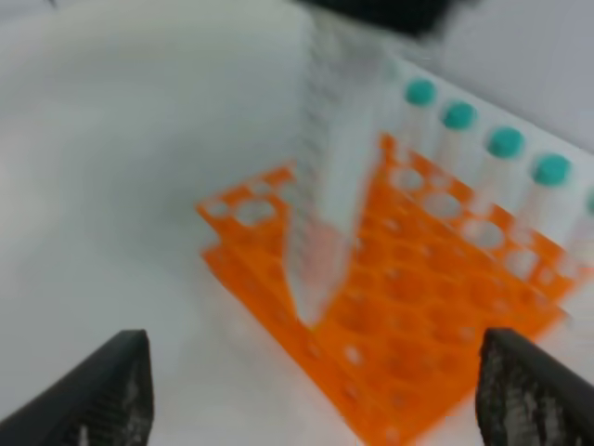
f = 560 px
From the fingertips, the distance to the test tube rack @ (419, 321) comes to 9 inches.
